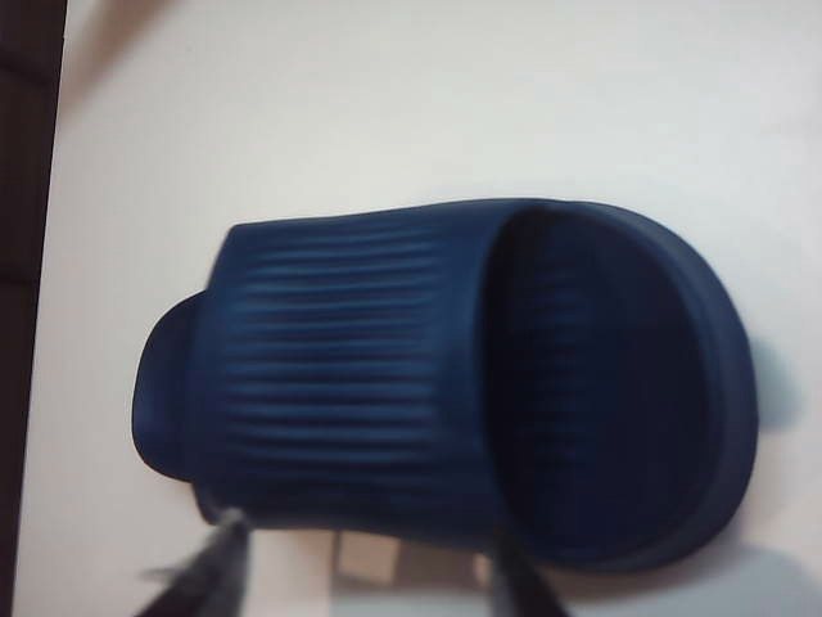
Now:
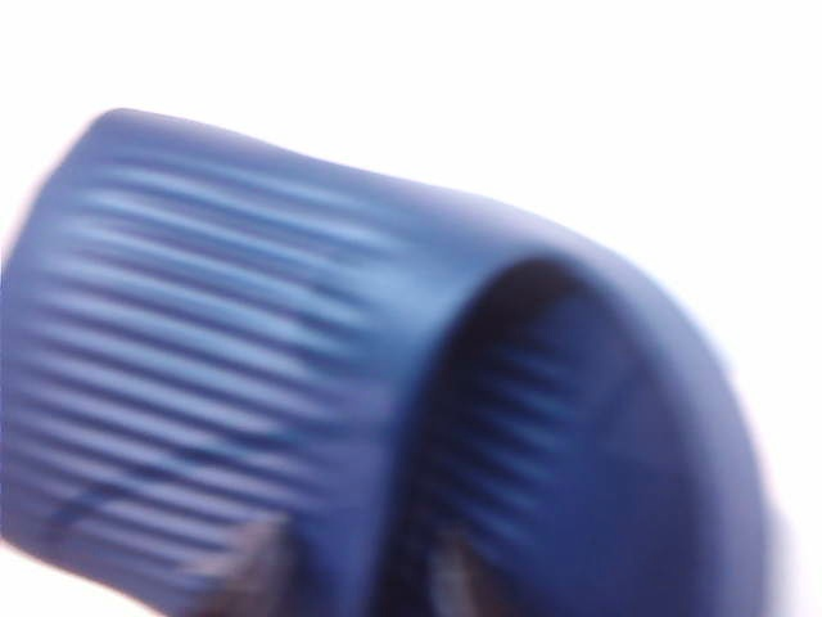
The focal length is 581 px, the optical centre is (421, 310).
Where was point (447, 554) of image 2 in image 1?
on the gripper
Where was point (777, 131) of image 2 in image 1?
out of view
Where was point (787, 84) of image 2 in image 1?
out of view
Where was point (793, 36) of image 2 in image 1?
out of view
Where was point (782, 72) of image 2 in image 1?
out of view
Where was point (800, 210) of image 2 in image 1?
out of view
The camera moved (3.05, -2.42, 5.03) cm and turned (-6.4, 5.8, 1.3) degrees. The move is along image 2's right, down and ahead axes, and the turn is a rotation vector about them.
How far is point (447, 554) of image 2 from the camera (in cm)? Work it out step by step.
In image 1: it moves with the camera, so can't triangulate
Depth ≈ 8.5 cm
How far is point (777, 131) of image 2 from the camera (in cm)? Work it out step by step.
In image 1: out of view, so can't triangulate
Depth ≈ 10.3 cm
